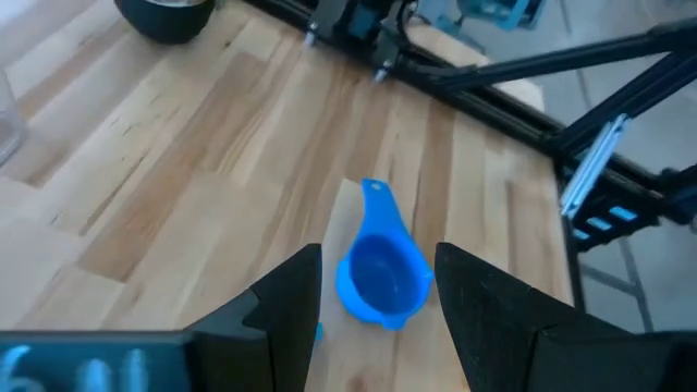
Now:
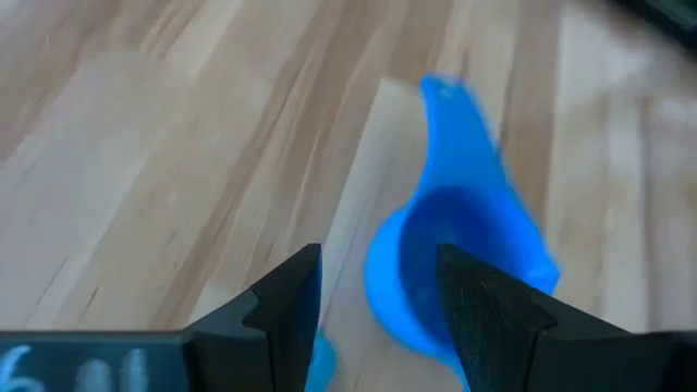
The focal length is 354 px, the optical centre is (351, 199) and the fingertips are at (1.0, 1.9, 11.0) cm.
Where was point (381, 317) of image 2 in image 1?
[345, 305]
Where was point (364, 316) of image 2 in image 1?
[336, 306]
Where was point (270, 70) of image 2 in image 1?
[281, 178]
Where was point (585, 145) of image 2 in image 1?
[469, 214]
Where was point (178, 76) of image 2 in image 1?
[236, 185]
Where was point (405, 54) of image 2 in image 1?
[355, 166]
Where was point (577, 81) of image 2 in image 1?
[464, 176]
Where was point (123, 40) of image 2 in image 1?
[210, 168]
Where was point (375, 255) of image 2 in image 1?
[340, 273]
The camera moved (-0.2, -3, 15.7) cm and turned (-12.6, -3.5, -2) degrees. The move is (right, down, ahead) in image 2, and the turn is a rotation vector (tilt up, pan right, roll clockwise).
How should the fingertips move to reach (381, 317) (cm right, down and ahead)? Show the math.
In image 1: (345, 305)
Lens distortion: small
Corrected for the turn = (345, 305) rotated by (12.6, 3.5, 2) degrees = (364, 224)
Shift in y = 224 - 317 = -93 px
Pixels from centre = 224 - 199 = 25 px
Depth = (focal length * move down - pixels from centre * move ahead) / shift = (354 * (-3) - 25 * 15.7) / (-93) = (-1062 - 392.5) / (-93) = -1454.5 / (-93) = 15.6 cm
Right of the camera = (x - centre x) * depth / focal length = (381 - 351) * 15.6 / 354 = 1.3 cm
Down from the camera = (y - centre y) * depth / focal length = (317 - 199) * 15.6 / 354 = 5.2 cm
Offset = (right, down, depth) - fingertips = (1.3, 5.2, 15.6) - (1.0, 1.9, 11.0) = (0.3, 3.3, 4.6) cm
If I closed now, would that point be between the fingertips? no
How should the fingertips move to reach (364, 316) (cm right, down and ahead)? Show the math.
In image 1: (336, 306)
Lens distortion: small
Corrected for the turn = (336, 306) rotated by (12.6, 3.5, 2) degrees = (356, 225)
Shift in y = 225 - 316 = -91 px
Pixels from centre = 225 - 199 = 26 px
Depth = (focal length * move down - pixels from centre * move ahead) / shift = (354 * (-3) - 26 * 15.7) / (-91) = (-1062 - 408.2) / (-91) = -1470.2 / (-91) = 16.2 cm
Right of the camera = (x - centre x) * depth / focal length = (364 - 351) * 16.2 / 354 = 0.6 cm
Down from the camera = (y - centre y) * depth / focal length = (316 - 199) * 16.2 / 354 = 5.4 cm
Offset = (right, down, depth) - fingertips = (0.6, 5.4, 16.2) - (1.0, 1.9, 11.0) = (-0.4, 3.5, 5.2) cm
If I closed now, would that point be between the fingertips? no
